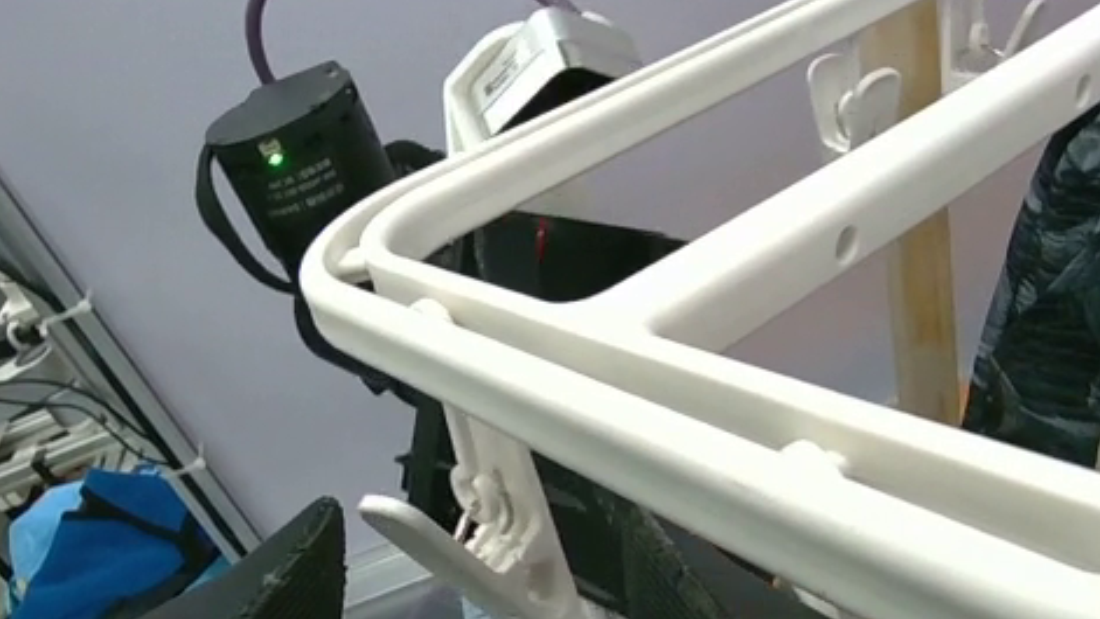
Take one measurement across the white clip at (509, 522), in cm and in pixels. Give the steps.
Real size ≈ 4.0 cm
Edges: (458, 588), (541, 482)
Size in pixels = √((541 - 458)² + (588 - 482)²) = 135 px
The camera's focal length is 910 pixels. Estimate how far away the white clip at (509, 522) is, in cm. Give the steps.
Distance from the camera = focal length × real size / size in pixels = 910 × 4.0 / 135 = 27.0 cm
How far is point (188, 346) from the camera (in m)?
0.691
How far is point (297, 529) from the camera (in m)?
0.126
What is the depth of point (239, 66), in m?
0.575
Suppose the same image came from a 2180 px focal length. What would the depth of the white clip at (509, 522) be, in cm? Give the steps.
Distance from the camera = focal length × real size / size in pixels = 2180 × 4.0 / 135 = 64.6 cm
